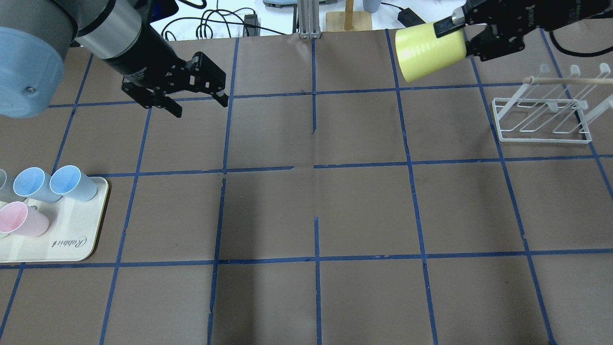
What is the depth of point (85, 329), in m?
0.747
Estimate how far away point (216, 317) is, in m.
0.743
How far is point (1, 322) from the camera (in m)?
0.768
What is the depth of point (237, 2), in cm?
128.2
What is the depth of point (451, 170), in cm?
86.1
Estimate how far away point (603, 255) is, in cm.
75.5
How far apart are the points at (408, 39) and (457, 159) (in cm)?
49.5
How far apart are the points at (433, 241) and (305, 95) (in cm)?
52.8
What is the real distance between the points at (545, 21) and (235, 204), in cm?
70.5
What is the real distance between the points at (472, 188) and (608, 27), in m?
0.723
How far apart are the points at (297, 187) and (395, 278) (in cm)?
32.2
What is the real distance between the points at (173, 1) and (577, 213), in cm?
95.5
